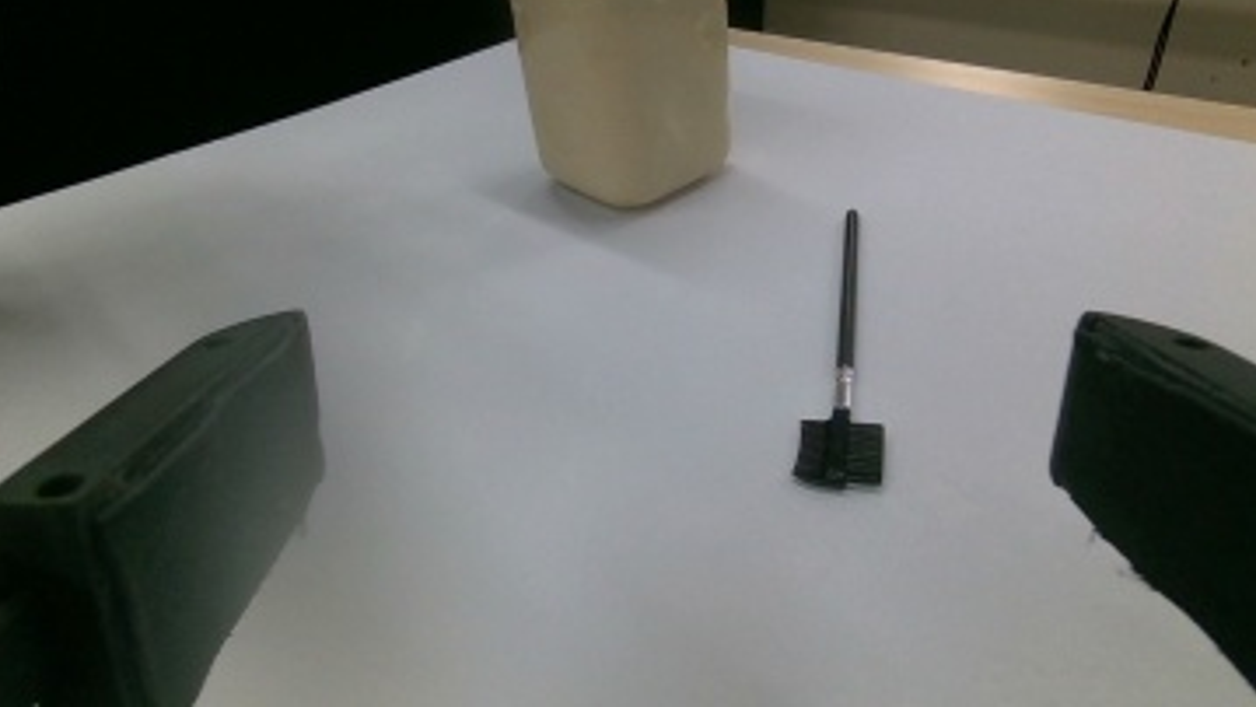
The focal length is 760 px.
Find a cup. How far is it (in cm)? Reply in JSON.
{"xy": [617, 1], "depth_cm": 31.6}
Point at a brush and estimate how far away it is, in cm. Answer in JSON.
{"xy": [841, 456], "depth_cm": 22.4}
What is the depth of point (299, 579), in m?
0.215
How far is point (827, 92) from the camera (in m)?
0.477
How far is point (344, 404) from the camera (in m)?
0.279
